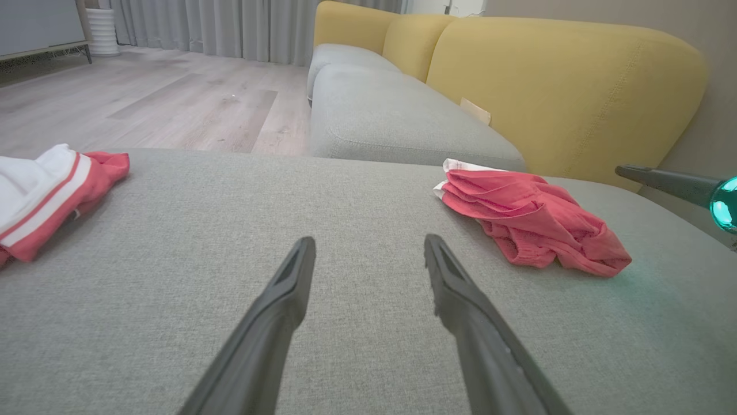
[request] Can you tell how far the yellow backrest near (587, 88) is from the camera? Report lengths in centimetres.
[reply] 64.0cm
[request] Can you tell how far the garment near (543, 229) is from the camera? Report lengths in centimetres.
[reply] 25.6cm
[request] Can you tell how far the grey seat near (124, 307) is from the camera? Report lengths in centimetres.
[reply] 18.4cm
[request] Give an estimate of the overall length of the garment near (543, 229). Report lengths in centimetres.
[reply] 19.1cm
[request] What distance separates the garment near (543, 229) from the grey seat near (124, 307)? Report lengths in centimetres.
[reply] 33.9cm
